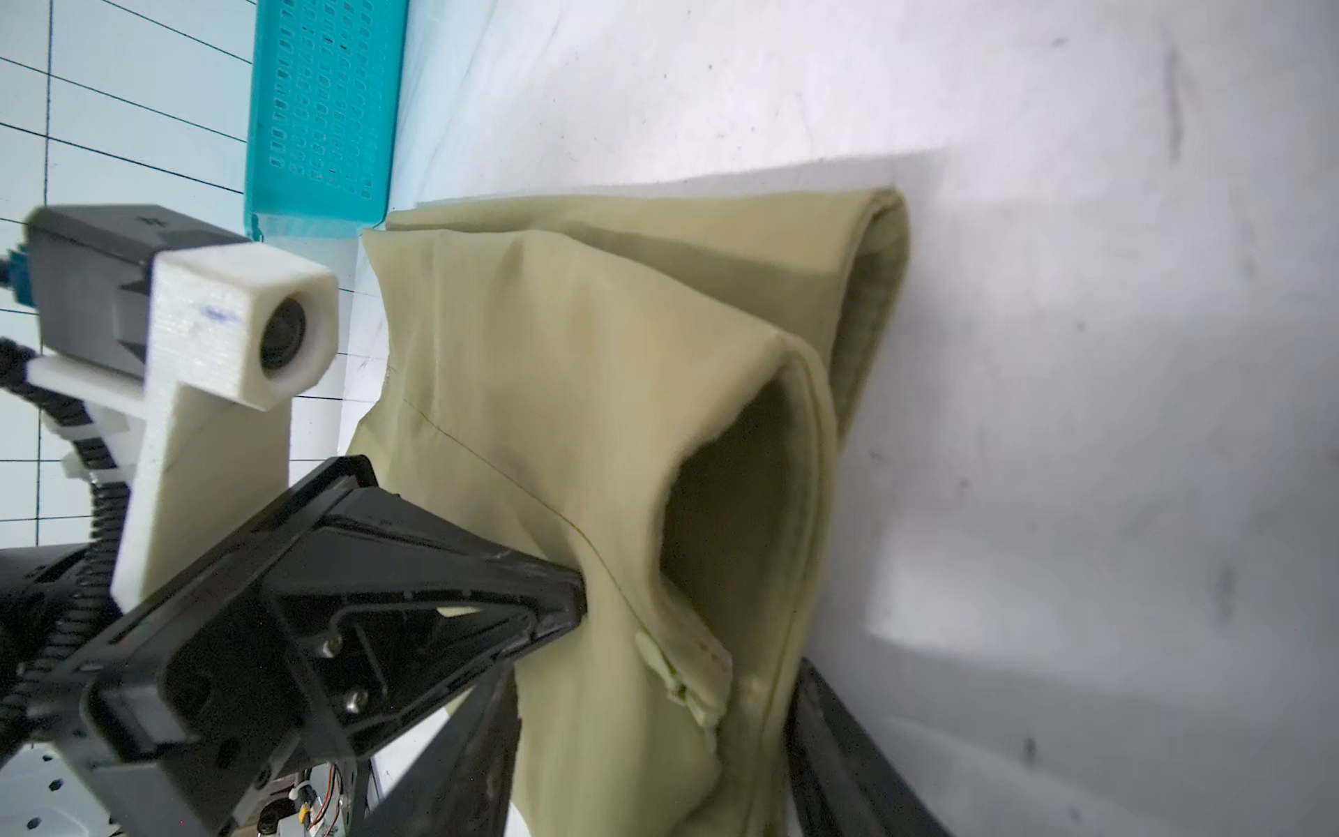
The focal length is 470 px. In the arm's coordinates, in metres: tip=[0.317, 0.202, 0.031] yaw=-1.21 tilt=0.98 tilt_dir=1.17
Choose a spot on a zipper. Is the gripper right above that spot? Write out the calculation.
Zipper: pixel (677, 689)
Spot straight below the gripper: (666, 681)
Gap right in the picture ≈ 0.002 m
Gap up in the picture ≈ -0.001 m
Picture right, in the arm's axes = (cos(yaw), sin(yaw)) = (cos(-1.21), sin(-1.21)) = (0.353, -0.936)
Picture up, in the arm's axes = (-sin(yaw), cos(yaw)) = (0.936, 0.353)
Move = gap right × picture right + gap up × picture up = 0.002 × (0.353, -0.936) + (-0.001) × (0.936, 0.353) = (0.000, -0.002) m
Target = tip + move = (0.317, 0.202) + (0.000, -0.002) = (0.317, 0.200) m
Length of the move = √(0.000² + (-0.002)²) = 0.002 m
Lined up (within 0.02 m)? 0.002 < 0.02, so yes
